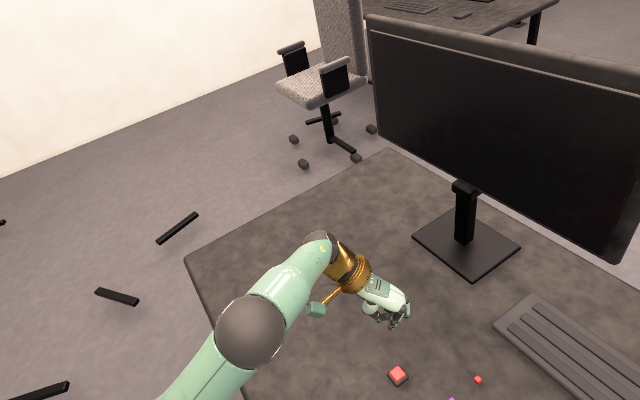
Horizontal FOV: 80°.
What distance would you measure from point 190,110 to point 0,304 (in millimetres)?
2379

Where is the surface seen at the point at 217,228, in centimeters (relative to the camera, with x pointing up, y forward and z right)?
(-18.3, 243.7, -65.8)

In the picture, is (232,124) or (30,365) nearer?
(30,365)

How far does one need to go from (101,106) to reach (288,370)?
12.570ft

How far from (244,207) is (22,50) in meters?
2.55

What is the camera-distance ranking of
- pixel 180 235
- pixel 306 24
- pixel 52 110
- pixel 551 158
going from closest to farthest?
pixel 551 158 < pixel 180 235 < pixel 52 110 < pixel 306 24

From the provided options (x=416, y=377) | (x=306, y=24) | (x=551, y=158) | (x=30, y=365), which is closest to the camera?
(x=551, y=158)

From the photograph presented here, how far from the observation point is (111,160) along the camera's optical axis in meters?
3.46

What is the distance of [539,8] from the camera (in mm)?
2275

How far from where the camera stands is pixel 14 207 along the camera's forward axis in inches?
123.74

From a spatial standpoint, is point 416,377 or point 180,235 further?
point 180,235

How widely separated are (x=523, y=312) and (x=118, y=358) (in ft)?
5.96

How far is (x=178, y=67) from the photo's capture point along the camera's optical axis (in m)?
3.97

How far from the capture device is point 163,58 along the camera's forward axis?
3860 millimetres

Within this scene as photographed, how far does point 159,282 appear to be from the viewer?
217.1cm

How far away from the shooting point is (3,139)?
3488mm

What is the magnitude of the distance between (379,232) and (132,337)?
59.05 inches

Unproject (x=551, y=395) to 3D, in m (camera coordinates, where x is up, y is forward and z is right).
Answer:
(-0.369, 0.716, 0.436)

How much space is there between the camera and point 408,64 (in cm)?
85.2

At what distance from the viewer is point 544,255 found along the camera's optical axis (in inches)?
37.45

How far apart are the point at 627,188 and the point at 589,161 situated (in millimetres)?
64

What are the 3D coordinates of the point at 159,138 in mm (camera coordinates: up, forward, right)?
(585, 3613, -1527)
